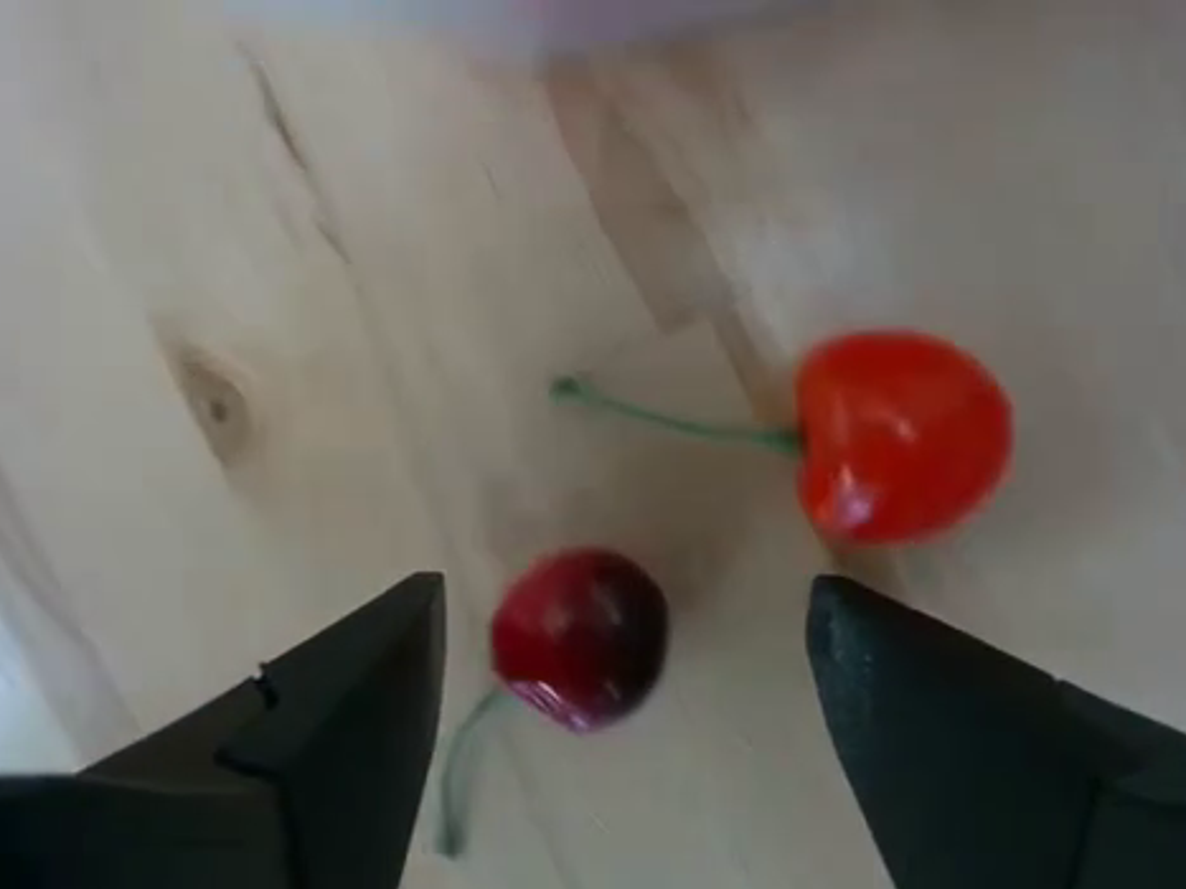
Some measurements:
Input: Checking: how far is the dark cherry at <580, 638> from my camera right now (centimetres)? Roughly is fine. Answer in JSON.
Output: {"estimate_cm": 10}
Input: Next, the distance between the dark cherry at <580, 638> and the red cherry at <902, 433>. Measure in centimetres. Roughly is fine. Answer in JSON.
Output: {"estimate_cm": 4}
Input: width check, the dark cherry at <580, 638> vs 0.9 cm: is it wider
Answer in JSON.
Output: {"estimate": true}
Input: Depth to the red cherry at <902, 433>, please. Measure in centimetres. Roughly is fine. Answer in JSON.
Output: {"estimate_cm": 9}
